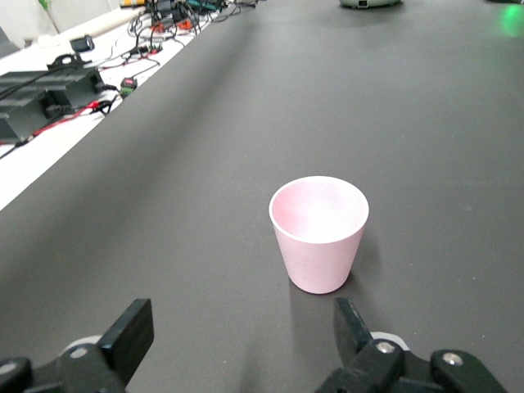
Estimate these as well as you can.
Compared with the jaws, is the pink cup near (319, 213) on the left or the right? Right
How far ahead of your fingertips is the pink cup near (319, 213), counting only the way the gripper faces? Roughly 13.0 centimeters
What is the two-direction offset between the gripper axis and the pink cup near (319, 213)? Right 6.0 centimeters and up 3.9 centimeters
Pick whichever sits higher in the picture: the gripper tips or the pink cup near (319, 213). The pink cup near (319, 213)
